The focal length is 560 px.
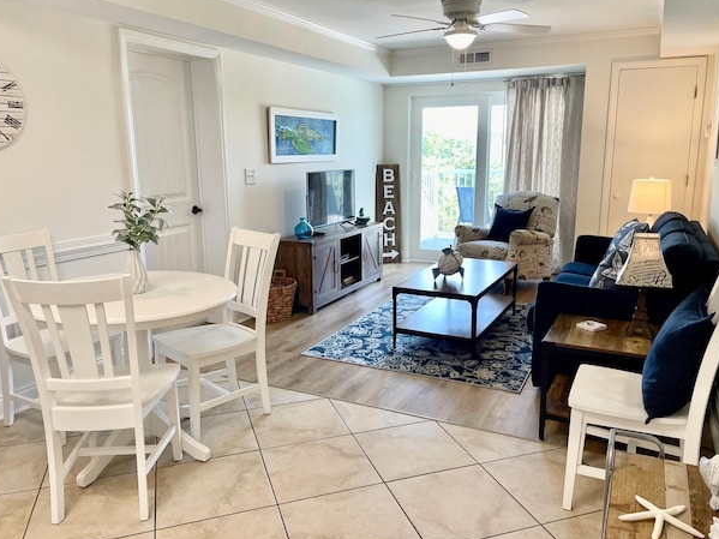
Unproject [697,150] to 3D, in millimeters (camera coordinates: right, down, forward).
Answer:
(3071, -1078, 5050)

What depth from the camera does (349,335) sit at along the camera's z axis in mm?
4401

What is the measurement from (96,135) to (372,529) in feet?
9.14

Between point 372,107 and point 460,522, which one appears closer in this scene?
point 460,522

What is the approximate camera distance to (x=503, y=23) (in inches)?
160

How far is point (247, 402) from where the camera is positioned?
10.6 ft

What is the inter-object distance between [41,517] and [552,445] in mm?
2231

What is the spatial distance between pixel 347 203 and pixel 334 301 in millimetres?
1104

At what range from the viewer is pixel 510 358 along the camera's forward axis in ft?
12.6

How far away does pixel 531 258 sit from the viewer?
18.4 ft

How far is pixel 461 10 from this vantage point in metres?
4.01

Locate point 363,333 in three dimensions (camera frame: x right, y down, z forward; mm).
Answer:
(29, 502, 4450)

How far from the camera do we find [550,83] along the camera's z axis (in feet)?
19.7

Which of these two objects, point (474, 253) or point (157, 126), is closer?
point (157, 126)

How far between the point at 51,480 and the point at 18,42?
225 cm

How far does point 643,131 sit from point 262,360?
4.27 m

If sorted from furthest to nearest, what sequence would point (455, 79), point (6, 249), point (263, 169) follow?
point (455, 79)
point (263, 169)
point (6, 249)

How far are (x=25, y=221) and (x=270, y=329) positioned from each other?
200 cm

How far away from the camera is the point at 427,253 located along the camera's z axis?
730 cm

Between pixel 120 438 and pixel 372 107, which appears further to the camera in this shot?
pixel 372 107

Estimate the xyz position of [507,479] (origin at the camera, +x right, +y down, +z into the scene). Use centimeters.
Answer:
(64, 91, 245)

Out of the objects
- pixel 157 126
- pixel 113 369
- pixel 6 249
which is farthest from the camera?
pixel 157 126

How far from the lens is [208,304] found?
257 centimetres
